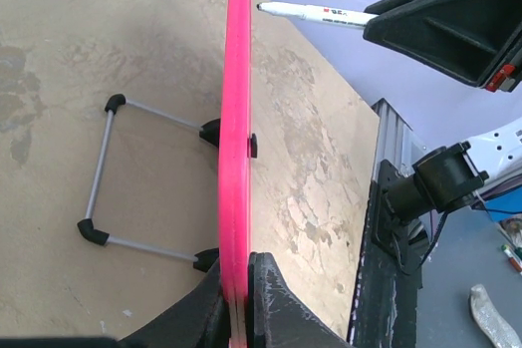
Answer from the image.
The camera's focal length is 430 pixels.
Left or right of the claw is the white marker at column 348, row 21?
Relative to my fingers, the white marker at column 348, row 21 is on my right.
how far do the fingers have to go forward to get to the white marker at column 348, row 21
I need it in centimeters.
To be level with the white marker at column 348, row 21, the gripper must still advance 17.3 centimeters.
